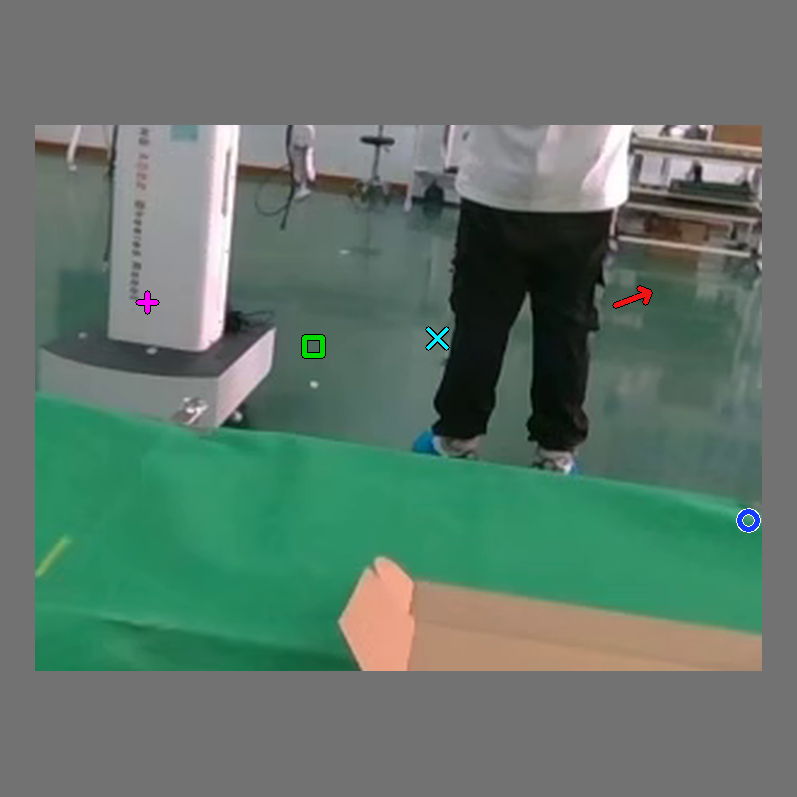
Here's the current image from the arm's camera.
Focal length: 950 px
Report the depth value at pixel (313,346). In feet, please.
About 12 feet
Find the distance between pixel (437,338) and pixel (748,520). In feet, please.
About 10 feet
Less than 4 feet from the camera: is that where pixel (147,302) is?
No
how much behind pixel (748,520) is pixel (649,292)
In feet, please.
About 13 feet
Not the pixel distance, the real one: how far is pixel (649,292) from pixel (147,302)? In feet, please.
About 10 feet
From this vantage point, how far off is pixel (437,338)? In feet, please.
About 13 feet
